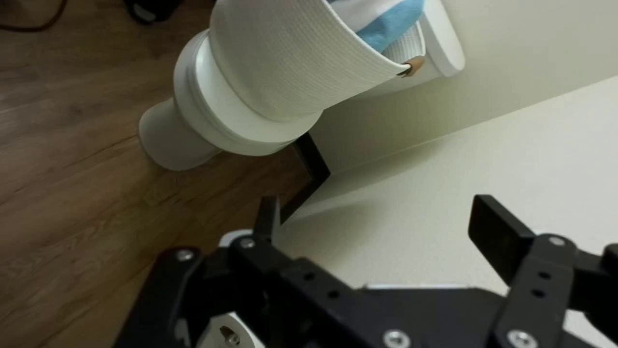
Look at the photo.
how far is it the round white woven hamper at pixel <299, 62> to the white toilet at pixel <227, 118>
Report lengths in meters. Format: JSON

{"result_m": 0.217}

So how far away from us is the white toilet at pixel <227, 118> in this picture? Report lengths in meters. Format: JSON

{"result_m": 0.779}

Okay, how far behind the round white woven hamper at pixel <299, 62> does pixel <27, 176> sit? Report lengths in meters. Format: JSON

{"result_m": 0.178}

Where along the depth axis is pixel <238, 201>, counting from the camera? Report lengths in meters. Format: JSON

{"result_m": 1.317}

